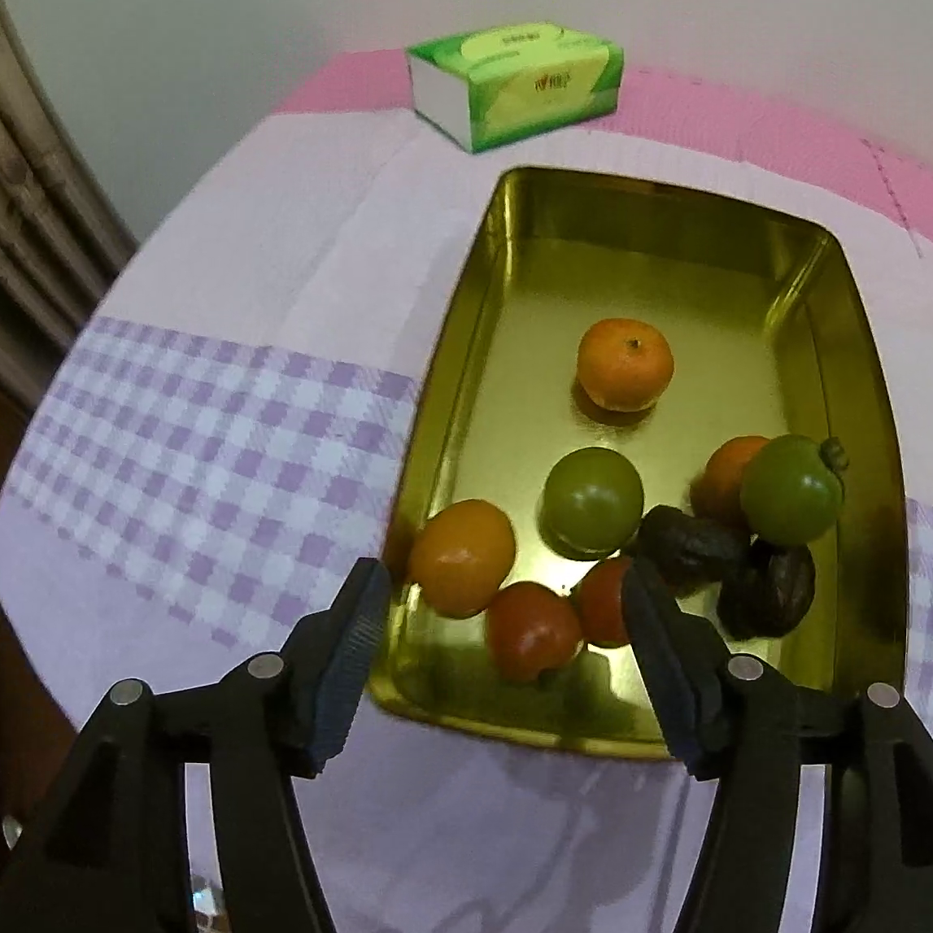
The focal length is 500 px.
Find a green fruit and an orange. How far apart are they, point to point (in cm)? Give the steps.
Green fruit: at (592, 501), depth ≈ 16.2 cm
Orange: at (623, 365), depth ≈ 18.6 cm
Offset in the image plane ≈ 5.1 cm
Depth offset = 18.6 - 16.2 = 2.4 cm
Distance = √(offset in the image plane² + depth offset²) = √(5.1² + 2.4²) = 5.6 cm
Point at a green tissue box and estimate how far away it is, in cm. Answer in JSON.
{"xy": [517, 85], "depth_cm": 26.7}
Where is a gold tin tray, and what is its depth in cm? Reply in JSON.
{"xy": [859, 341], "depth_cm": 17.5}
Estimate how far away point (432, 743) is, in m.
0.153
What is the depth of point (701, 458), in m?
0.198
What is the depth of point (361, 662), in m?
0.091
